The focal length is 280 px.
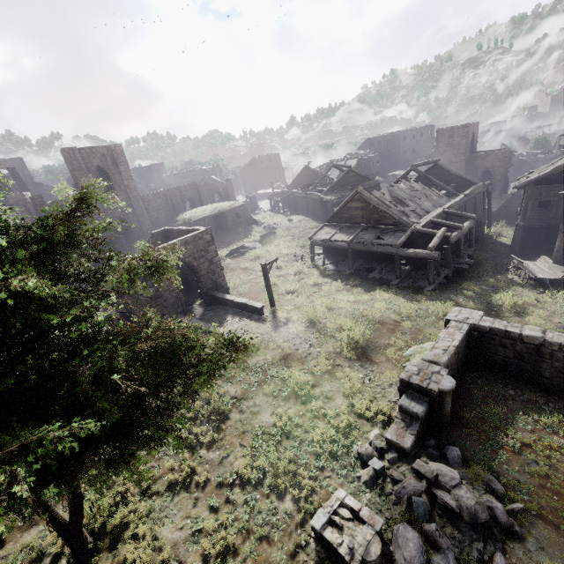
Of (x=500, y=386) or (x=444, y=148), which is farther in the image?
(x=444, y=148)

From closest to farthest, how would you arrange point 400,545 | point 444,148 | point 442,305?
point 400,545 → point 442,305 → point 444,148

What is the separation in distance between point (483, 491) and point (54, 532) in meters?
12.4

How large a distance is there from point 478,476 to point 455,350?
4316mm

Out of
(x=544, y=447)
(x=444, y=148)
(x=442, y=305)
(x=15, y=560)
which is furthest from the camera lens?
(x=444, y=148)

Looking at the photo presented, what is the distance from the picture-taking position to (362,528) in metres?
7.34

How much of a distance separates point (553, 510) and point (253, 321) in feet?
45.1

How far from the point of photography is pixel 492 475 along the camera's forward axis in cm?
871

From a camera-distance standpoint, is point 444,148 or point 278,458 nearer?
point 278,458

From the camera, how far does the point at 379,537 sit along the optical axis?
748 cm

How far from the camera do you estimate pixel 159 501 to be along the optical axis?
882cm

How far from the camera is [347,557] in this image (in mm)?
6789

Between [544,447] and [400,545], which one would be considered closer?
[400,545]

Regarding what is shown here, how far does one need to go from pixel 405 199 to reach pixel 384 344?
15104mm

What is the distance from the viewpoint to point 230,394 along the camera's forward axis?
1256 centimetres

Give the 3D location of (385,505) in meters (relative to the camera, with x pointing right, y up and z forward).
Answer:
(2.99, -6.45, 8.14)

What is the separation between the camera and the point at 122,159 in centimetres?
3344

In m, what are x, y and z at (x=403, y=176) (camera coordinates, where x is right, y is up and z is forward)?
(12.70, 11.04, 29.56)

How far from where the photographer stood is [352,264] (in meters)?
24.3

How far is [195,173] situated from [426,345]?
6294 cm

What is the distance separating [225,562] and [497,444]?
364 inches

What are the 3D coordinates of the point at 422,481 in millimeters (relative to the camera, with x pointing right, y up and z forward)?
(4108, -5834, 8242)

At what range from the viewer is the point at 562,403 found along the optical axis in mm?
10930
